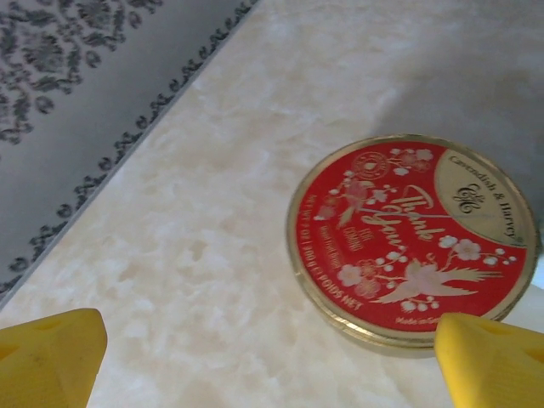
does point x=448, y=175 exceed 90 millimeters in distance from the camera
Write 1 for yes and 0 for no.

1

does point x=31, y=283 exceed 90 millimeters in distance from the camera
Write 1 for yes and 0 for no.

1

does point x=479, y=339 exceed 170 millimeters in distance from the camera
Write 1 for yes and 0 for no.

0

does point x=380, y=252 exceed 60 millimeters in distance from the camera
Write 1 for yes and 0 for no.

1

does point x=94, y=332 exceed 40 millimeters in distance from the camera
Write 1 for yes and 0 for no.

1

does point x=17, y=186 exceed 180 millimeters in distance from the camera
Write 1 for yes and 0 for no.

1

